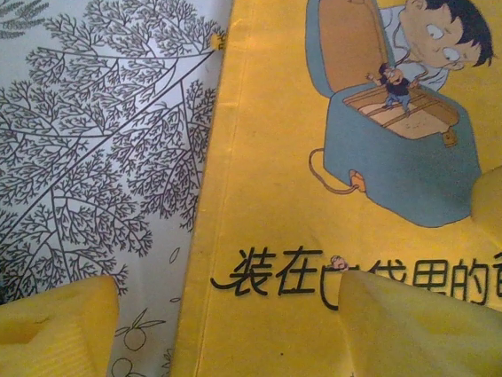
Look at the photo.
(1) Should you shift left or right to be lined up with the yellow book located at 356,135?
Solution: right
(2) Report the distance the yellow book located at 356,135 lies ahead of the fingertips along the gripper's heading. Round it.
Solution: 2 inches
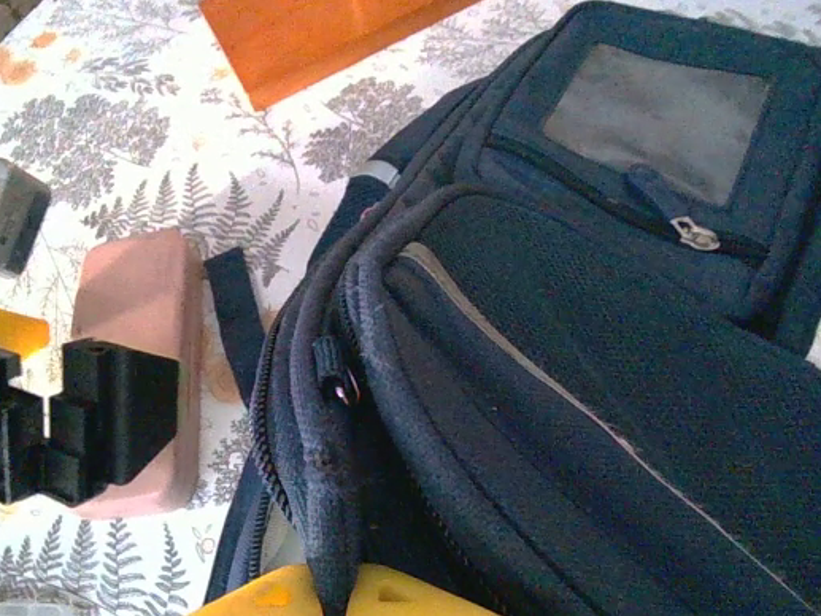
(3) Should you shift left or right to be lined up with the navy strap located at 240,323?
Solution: left
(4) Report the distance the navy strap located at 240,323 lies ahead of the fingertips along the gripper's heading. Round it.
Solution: 10 inches
